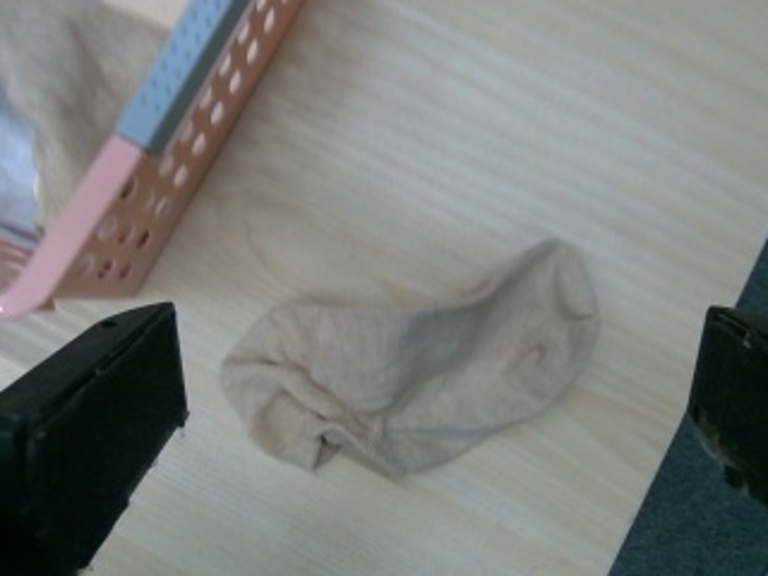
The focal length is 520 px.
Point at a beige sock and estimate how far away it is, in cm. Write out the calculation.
Pixel: (409, 361)
Endpoints: (242, 416), (598, 329)
Apparent span = √((598 − 242)² + (416 − 329)²) = 366 px
Real span ≈ 16.1 cm
Distance from the camera = focal length × real span / apparent span = 520 × 16.1 / 366 = 22.9 cm
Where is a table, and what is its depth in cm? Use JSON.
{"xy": [553, 133], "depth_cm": 23.7}
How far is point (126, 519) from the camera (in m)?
0.223
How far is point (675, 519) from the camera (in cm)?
87.6
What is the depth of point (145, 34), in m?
0.205
